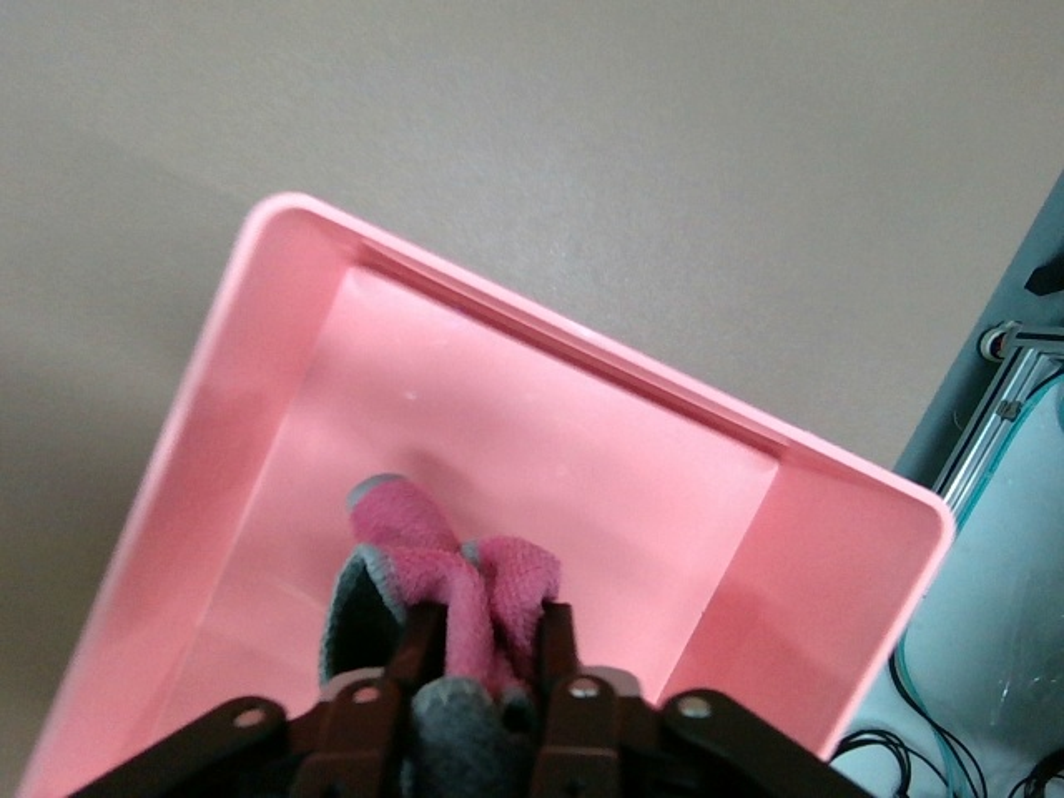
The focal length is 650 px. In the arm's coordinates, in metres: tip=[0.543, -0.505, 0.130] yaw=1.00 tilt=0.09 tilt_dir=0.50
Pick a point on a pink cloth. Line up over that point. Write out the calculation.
Pink cloth: pixel (492, 582)
Where the gripper would land: (485, 487)
Error right in the image: about 0.001 m
Error up in the image: about 0.016 m (as if seen from straight overhead; perspective puts the point's pixel below the landing spot)
Image right, in the arm's axes = (cos(yaw), sin(yaw)) = (cos(1.00), sin(1.00)) = (0.540, 0.841)
Image up, in the arm's axes = (-sin(yaw), cos(yaw)) = (-0.841, 0.540)
Move = error right * image right + error up * image up = 0.001 * (0.540, 0.841) + 0.016 * (-0.841, 0.540) = (-0.013, 0.009) m
New position = tip + move = (0.543, -0.505) + (-0.013, 0.009) = (0.530, -0.496) m
Length of the move = sqrt((-0.013)^2 + 0.009^2) = 0.016 m
Lined up before moving (within 0.02 m)? 0.016 < 0.02, so yes
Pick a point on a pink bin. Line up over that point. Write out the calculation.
Pink bin: pixel (748, 561)
Where the gripper would land: (485, 487)
Error right in the image: about 0.121 m
Error up in the image: about -0.037 m
Image right, in the arm's axes = (cos(yaw), sin(yaw)) = (cos(1.00), sin(1.00)) = (0.540, 0.841)
Image up, in the arm's axes = (-sin(yaw), cos(yaw)) = (-0.841, 0.540)
Move = error right * image right + error up * image up = 0.121 * (0.540, 0.841) + (-0.037) * (-0.841, 0.540) = (0.096, 0.082) m
New position = tip + move = (0.543, -0.505) + (0.096, 0.082) = (0.639, -0.423) m
Length of the move = sqrt(0.096^2 + 0.082^2) = 0.126 m
Lined up before moving (within 0.02 m)? 0.126 >= 0.02, so no
